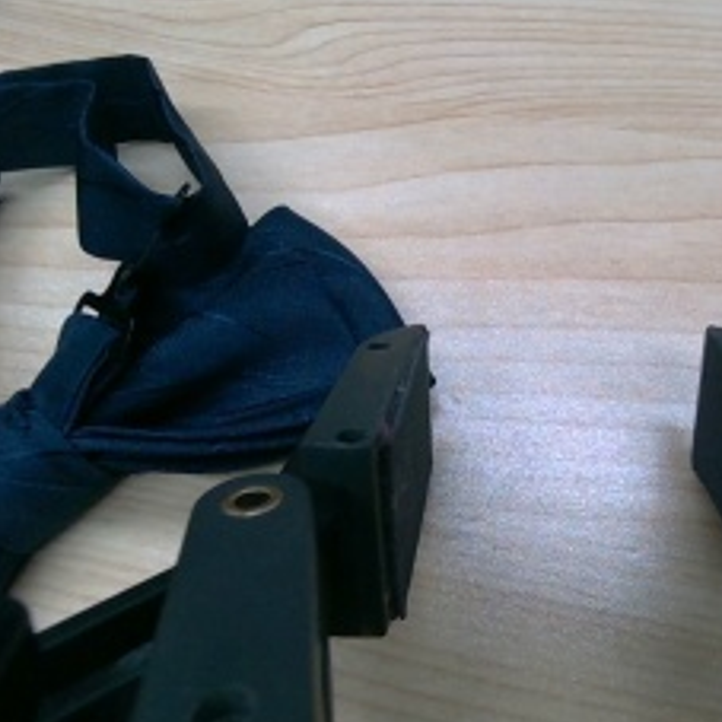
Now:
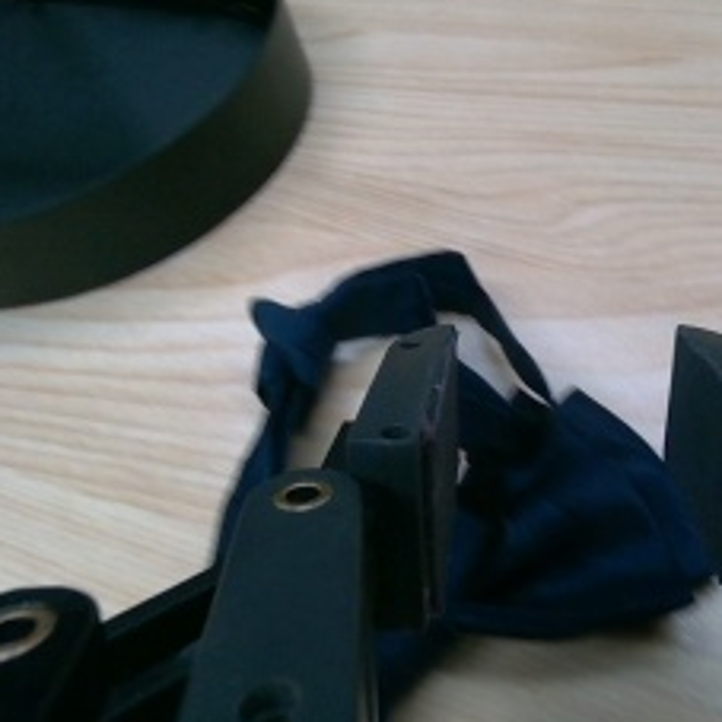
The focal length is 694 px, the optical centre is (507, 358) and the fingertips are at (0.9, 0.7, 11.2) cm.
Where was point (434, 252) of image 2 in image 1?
[109, 57]
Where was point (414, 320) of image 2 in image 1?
[91, 142]
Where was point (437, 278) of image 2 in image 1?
[114, 90]
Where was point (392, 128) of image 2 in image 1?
out of view
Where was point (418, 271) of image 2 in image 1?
[86, 77]
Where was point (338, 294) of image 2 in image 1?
out of view
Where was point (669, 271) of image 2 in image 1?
[400, 88]
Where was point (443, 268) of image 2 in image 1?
[122, 77]
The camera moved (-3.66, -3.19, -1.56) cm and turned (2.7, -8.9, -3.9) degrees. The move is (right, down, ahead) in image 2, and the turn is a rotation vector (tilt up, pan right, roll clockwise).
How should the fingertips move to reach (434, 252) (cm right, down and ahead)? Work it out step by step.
In image 1: (109, 57)
Lens distortion: small
Without the rotation = (109, 57) rotated by (-2.7, 8.9, 3.9) degrees = (265, 94)
Shift in x = 265 - 434 = -169 px
Pixels from centre = 265 - 507 = -242 px
Depth = (focal length * move right - pixels from centre * move ahead) / shift = (694 * (-3.66) - (-242) * (-1.56)) / (-169) = (-2540.04 - 377.52) / (-169) = -2917.56 / (-169) = 17.3 cm
Right of the camera = (x - centre x) * depth / focal length = (434 - 507) * 17.3 / 694 = -1.8 cm
Down from the camera = (y - centre y) * depth / focal length = (252 - 358) * 17.3 / 694 = -2.6 cm
From the fingertips = (right, down, depth) - fingertips = (-1.8, -2.6, 17.3) - (0.9, 0.7, 11.2) = (-2.7, -3.3, 6.1) cm
If I closed now, would that point be between the fingertips? no
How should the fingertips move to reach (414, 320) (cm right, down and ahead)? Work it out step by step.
In image 1: (91, 142)
Lens distortion: small
Without the rotation = (91, 142) rotated by (-2.7, 8.9, 3.9) degrees = (243, 170)
Shift in x = 243 - 414 = -171 px
Pixels from centre = 243 - 507 = -264 px
Depth = (focal length * move right - pixels from centre * move ahead) / shift = (694 * (-3.66) - (-264) * (-1.56)) / (-171) = (-2540.04 - 411.84) / (-171) = -2951.88 / (-171) = 17.3 cm
Right of the camera = (x - centre x) * depth / focal length = (414 - 507) * 17.3 / 694 = -2.3 cm
Down from the camera = (y - centre y) * depth / focal length = (320 - 358) * 17.3 / 694 = -0.9 cm
From the fingertips = (right, down, depth) - fingertips = (-2.3, -0.9, 17.3) - (0.9, 0.7, 11.2) = (-3.2, -1.6, 6.1) cm
If I closed now, would that point be between the fingertips? no
